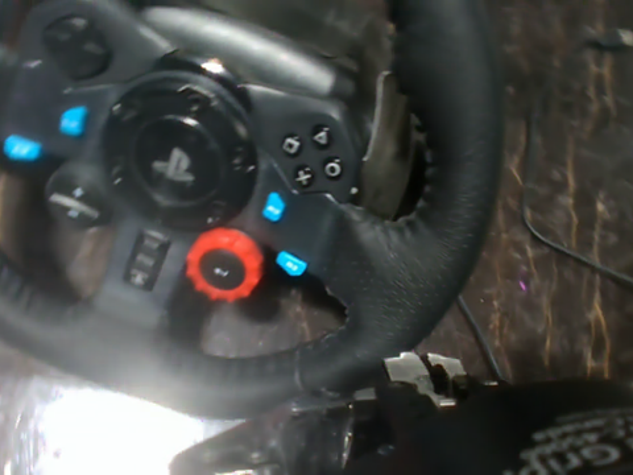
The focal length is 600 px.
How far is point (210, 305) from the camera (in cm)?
41.0
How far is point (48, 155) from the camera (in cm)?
27.0
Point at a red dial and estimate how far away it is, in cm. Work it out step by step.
Location: (224, 259)
Endpoints: (193, 245), (256, 283)
Span in the image = √((256 - 193)² + (283 - 245)²) = 74 px
Actual span ≈ 3.4 cm
Depth = focal length · actual span / span in the image = 600 · 3.4 / 74 = 27.6 cm
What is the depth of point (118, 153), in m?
0.265
